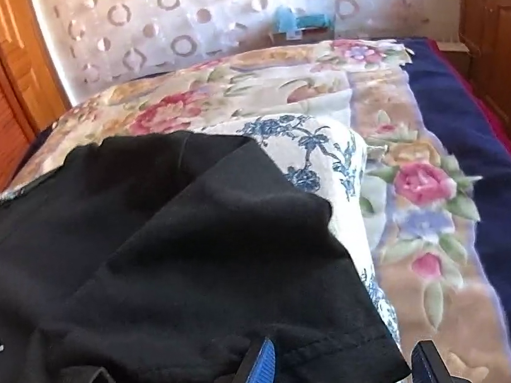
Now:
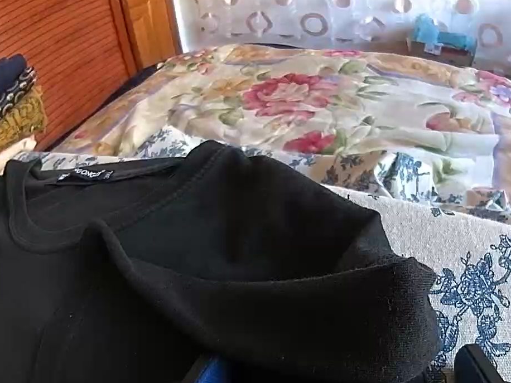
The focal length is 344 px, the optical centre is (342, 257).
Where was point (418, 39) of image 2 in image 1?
[279, 31]
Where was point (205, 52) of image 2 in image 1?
[90, 100]
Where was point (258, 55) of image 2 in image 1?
[137, 89]
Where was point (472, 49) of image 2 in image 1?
[331, 24]
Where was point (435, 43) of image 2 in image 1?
[295, 29]
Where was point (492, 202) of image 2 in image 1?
hidden
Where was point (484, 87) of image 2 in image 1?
[339, 53]
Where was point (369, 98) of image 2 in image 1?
[235, 95]
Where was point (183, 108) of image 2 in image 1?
hidden
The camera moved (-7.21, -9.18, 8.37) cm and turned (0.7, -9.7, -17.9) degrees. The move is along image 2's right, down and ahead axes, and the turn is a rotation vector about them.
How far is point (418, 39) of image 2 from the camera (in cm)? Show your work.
Same point in image 1: (279, 31)
Lens distortion: too large to triangulate
Depth: about 139.7 cm
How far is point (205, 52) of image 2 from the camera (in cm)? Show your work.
Same point in image 1: (90, 100)
Lens distortion: too large to triangulate
Depth: about 104.5 cm
